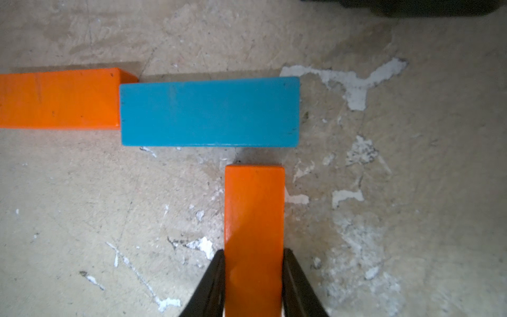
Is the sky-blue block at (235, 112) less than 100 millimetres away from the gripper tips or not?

yes

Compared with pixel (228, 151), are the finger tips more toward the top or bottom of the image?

bottom

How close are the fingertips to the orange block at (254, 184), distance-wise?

4.1 centimetres

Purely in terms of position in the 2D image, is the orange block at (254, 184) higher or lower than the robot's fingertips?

higher

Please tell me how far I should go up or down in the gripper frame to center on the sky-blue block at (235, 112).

up: 6.8 centimetres

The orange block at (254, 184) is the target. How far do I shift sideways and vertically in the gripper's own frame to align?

right: 0.1 centimetres, up: 4.1 centimetres

